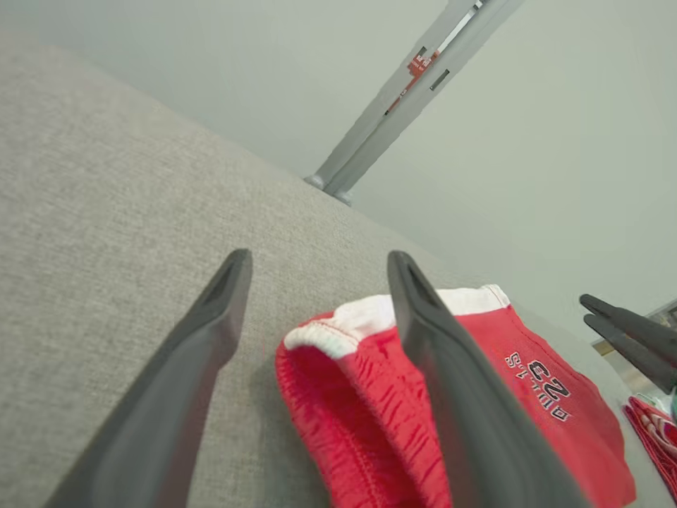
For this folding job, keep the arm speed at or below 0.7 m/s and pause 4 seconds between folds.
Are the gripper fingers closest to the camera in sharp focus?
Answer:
No, they are blurry
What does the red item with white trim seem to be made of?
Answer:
Soft fabric
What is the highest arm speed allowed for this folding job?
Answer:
0.7 m/s
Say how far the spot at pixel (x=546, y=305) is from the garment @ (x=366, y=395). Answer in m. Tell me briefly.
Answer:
That's roughly 0.99 m.
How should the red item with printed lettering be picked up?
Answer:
Pinch an edge and lift gently
